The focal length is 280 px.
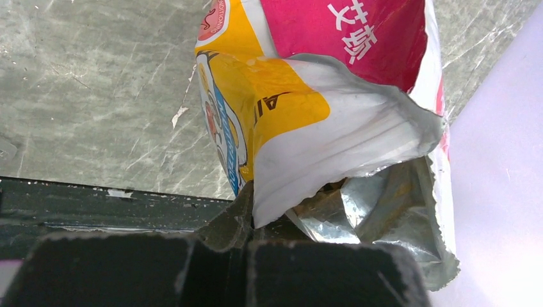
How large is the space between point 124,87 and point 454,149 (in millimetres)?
706

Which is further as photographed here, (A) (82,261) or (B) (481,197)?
(B) (481,197)

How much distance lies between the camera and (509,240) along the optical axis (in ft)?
1.813

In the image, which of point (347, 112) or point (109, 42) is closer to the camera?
point (347, 112)

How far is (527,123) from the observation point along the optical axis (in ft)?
1.841

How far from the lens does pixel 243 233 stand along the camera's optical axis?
3.18 inches

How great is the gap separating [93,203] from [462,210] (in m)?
0.726

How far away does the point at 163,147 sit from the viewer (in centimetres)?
36.5

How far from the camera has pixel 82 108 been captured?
0.301 metres

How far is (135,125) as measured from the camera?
335 millimetres

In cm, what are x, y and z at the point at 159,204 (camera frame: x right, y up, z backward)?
(-16.4, -7.2, -40.6)

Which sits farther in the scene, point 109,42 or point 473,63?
point 473,63

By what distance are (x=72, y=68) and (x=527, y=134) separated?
2.562 feet

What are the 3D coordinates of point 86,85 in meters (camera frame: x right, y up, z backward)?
(-0.196, 0.075, -0.292)

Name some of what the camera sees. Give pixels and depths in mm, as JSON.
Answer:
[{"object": "cat-food bag", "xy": [301, 128], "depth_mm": 112}]

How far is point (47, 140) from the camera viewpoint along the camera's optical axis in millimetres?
303

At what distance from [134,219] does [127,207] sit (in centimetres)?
2.4

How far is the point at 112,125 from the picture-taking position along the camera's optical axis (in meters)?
0.324
